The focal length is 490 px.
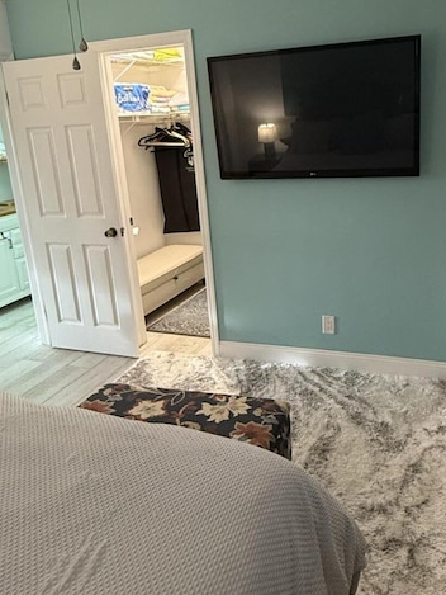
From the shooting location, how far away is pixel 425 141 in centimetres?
246

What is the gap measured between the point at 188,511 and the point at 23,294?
4282mm

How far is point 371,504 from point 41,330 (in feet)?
9.32

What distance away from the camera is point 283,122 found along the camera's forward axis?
2.68 m

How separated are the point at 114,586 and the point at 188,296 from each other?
3839mm

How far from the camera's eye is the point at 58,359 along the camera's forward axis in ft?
12.3

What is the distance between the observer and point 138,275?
398 cm

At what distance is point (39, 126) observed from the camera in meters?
3.36

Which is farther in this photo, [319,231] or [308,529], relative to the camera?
[319,231]

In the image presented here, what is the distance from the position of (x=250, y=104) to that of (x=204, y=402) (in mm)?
1692

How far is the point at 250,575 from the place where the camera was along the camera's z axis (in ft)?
3.20

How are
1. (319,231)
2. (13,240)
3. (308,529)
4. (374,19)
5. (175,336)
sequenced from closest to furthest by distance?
(308,529) → (374,19) → (319,231) → (175,336) → (13,240)

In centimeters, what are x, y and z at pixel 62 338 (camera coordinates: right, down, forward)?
(-119, 28, 391)

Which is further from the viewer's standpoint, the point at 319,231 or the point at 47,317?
the point at 47,317

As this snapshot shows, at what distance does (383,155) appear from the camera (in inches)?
99.5

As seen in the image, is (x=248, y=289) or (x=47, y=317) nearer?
(x=248, y=289)

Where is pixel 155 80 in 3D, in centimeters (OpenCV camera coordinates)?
(-64, -210, 460)

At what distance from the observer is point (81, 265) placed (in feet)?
11.8

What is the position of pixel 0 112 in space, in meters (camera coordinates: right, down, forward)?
(-1.54, -1.31, 3.49)

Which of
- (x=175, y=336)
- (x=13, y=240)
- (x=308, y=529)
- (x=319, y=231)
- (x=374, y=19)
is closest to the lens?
(x=308, y=529)

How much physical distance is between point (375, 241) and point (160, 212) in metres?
2.76

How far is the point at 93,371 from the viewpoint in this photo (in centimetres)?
354

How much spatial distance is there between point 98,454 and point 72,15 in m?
2.92
